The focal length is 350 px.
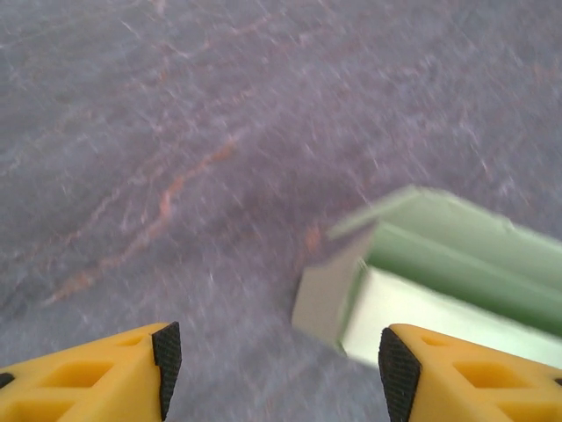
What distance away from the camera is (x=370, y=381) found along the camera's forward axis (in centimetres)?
23.9

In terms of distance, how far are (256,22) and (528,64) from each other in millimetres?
324

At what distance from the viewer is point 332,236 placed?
27.3 cm

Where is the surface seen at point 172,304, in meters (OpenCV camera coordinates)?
(-0.070, 0.062, 0.231)

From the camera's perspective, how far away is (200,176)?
26.9 cm

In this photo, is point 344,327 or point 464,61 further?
point 464,61

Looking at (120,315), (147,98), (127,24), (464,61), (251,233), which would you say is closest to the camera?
(120,315)

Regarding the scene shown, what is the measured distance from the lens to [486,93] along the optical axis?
0.37 metres

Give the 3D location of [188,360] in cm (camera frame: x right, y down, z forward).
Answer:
(-5.7, 9.6, 22.1)

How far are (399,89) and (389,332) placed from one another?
1.037ft

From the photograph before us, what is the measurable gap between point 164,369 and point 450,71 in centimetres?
40.8

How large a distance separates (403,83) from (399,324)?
1.063 feet

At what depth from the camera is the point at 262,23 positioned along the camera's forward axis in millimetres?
341

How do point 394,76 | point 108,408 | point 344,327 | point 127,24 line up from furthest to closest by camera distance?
point 394,76, point 127,24, point 344,327, point 108,408

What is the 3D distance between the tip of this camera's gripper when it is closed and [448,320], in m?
0.09

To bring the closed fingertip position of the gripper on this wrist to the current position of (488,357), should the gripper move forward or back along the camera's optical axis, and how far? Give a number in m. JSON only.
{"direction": "back", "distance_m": 0.023}

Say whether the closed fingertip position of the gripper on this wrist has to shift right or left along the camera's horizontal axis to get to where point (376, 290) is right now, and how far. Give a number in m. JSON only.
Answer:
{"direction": "right", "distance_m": 0.042}

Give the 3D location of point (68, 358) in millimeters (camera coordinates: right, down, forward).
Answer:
(-43, 30, 70)

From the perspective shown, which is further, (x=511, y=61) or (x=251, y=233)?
(x=511, y=61)

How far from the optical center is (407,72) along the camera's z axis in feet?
1.17

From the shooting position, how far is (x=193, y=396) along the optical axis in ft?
0.70

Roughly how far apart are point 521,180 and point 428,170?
102 millimetres

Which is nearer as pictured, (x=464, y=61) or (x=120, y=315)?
(x=120, y=315)

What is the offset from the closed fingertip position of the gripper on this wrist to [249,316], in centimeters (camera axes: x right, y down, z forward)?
(-2.0, 3.7, 14.5)

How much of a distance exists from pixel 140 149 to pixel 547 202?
377 mm

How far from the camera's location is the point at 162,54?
0.30 meters

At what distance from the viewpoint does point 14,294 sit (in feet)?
0.70
